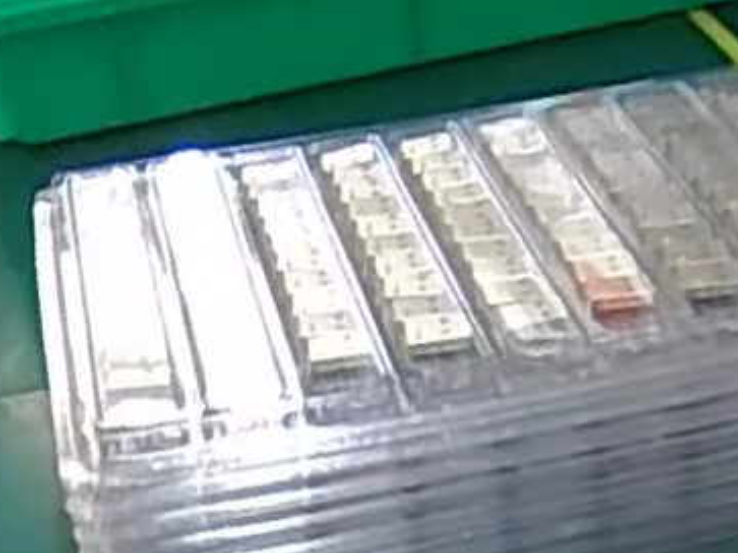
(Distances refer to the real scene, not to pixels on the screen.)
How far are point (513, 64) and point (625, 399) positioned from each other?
411mm

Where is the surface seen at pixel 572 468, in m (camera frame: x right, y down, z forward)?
(0.058, 0.055, 0.430)

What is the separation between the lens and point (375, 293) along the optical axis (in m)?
0.461

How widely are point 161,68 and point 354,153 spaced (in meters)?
0.283

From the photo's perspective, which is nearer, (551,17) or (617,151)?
(617,151)

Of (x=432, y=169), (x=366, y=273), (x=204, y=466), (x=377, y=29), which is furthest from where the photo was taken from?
(x=377, y=29)

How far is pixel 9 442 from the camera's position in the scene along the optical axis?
0.559 metres

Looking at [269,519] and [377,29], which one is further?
[377,29]

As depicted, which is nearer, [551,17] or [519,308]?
[519,308]

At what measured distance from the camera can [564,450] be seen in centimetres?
42.4

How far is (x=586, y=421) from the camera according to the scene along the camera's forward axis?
1.372ft

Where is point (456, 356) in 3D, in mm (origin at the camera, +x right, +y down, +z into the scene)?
(24, 22, 424)

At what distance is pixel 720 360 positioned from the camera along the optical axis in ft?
1.410

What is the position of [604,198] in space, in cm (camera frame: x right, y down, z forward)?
(7.6, -2.5, 49.4)

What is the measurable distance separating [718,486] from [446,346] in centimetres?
9.2

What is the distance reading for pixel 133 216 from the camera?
0.529m

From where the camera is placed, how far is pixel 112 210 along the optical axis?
1.740ft

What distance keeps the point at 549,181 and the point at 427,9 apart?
28.1cm

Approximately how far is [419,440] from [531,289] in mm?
67

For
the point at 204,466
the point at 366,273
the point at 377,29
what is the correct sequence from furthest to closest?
1. the point at 377,29
2. the point at 366,273
3. the point at 204,466

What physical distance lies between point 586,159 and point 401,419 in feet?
0.497

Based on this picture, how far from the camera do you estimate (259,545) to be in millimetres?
421

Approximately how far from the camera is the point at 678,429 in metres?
0.427
